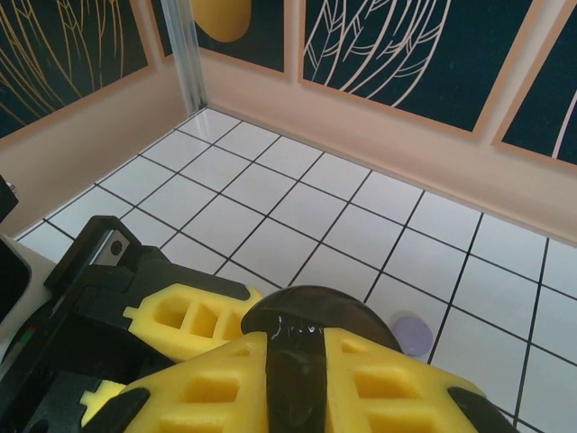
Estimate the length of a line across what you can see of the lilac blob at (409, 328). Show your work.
True span: about 5.4 cm
Edges: (402, 314), (424, 354)
Apparent span = sqrt((424 - 402)^2 + (354 - 314)^2) = 46 px
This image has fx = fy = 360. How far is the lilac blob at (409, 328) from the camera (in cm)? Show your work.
Depth = focal length * true span / apparent span = 360 * 5.4 / 46 = 42.3 cm
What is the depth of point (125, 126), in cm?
71.6
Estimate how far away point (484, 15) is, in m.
0.45
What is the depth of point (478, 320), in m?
0.46
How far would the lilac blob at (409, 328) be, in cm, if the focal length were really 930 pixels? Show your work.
Depth = focal length * true span / apparent span = 930 * 5.4 / 46 = 109.2 cm
